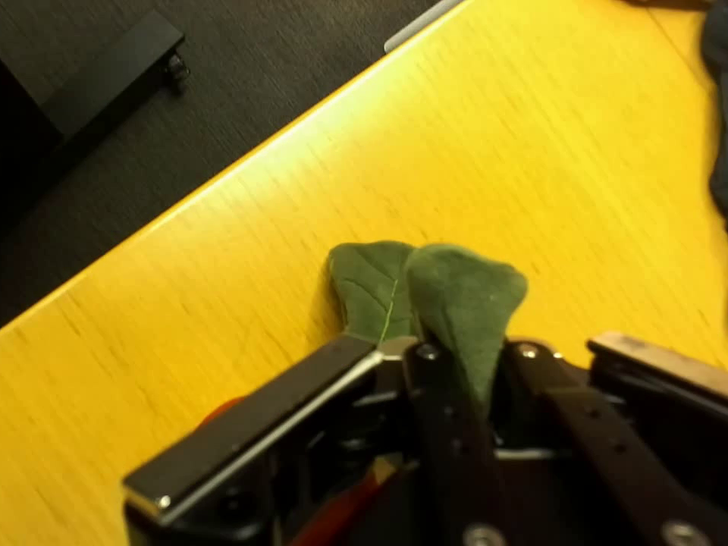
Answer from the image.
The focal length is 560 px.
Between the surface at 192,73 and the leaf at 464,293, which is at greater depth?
From the camera's viewpoint, the farther of the surface at 192,73 and the leaf at 464,293 is the surface at 192,73.
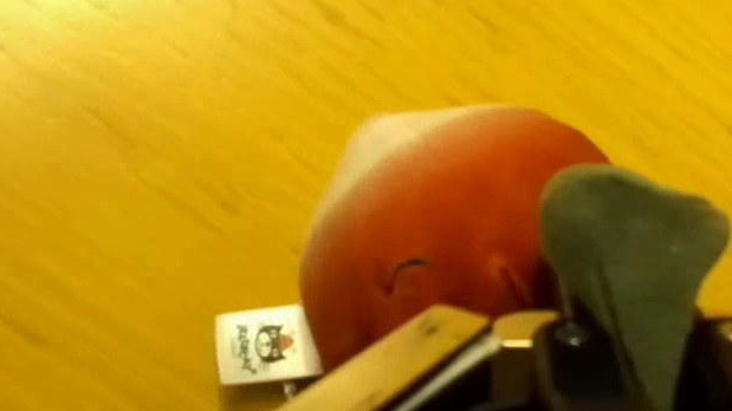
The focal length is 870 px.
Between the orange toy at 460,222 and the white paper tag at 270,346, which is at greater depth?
From the camera's viewpoint, the farther of the orange toy at 460,222 and the white paper tag at 270,346 is the white paper tag.
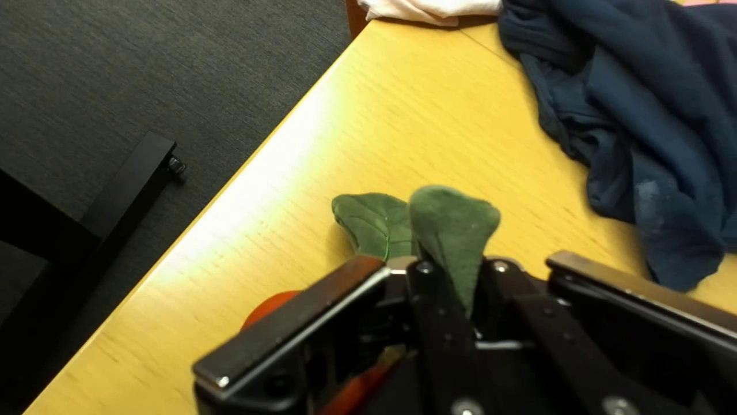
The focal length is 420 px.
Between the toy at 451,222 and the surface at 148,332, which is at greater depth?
From the camera's viewpoint, the farther of the toy at 451,222 and the surface at 148,332 is the surface at 148,332.
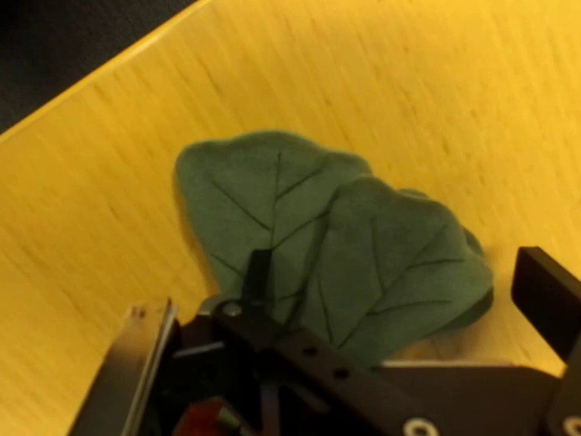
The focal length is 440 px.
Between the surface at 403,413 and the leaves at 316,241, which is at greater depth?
From the camera's viewpoint, the farther of the surface at 403,413 and the leaves at 316,241 is the leaves at 316,241.
